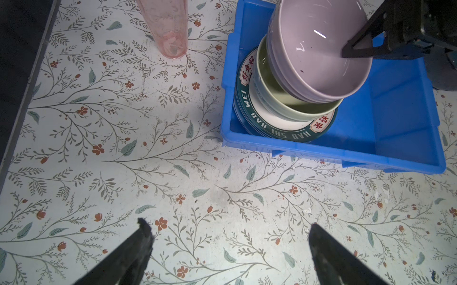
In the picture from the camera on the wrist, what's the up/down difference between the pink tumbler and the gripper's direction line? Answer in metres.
0.142 metres up.
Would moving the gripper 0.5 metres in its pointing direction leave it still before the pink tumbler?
No.
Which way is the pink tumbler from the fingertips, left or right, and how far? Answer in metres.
0.092 metres to the left.
